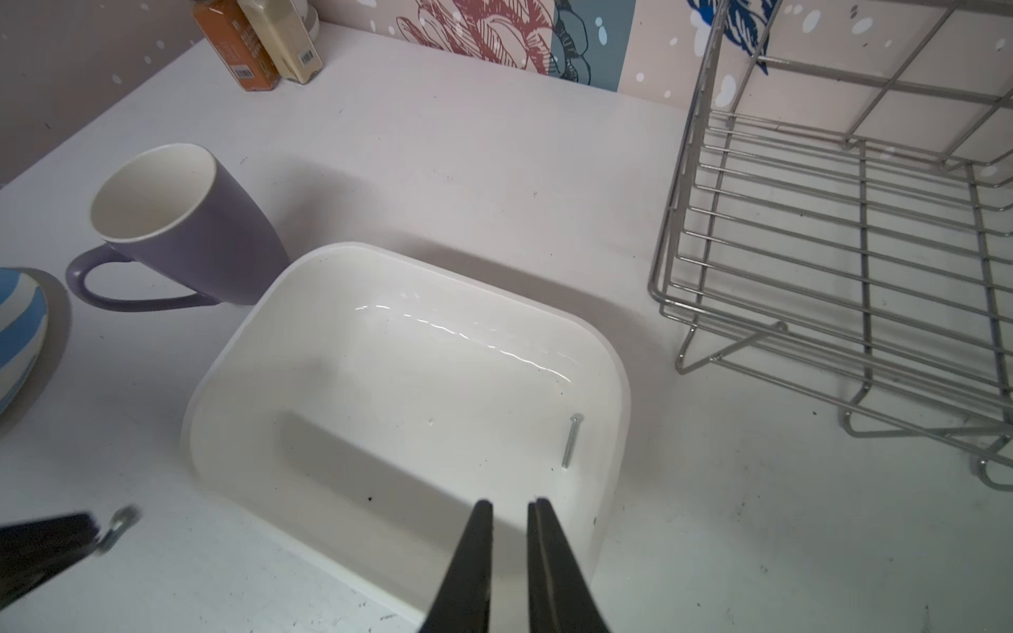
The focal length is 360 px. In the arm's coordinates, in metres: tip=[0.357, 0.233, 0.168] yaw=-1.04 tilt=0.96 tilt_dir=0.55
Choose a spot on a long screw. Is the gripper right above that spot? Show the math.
Long screw: pixel (571, 441)
Where the gripper would land: (516, 518)
Gap right in the picture ~ 0.039 m
Gap up in the picture ~ 0.045 m
Picture right, in the arm's axes = (cos(yaw), sin(yaw)) = (cos(-1.04), sin(-1.04)) = (0.506, -0.862)
Picture up, in the arm's axes = (-sin(yaw), cos(yaw)) = (0.862, 0.506)
Move = gap right * picture right + gap up * picture up = 0.039 * (0.506, -0.862) + 0.045 * (0.862, 0.506) = (0.059, -0.011) m
New position = tip + move = (0.357, 0.233) + (0.059, -0.011) = (0.416, 0.222) m
Length of the move = sqrt(0.059**2 + (-0.011)**2) = 0.060 m
Lined up (within 0.02 m)? 0.060 >= 0.02, so no
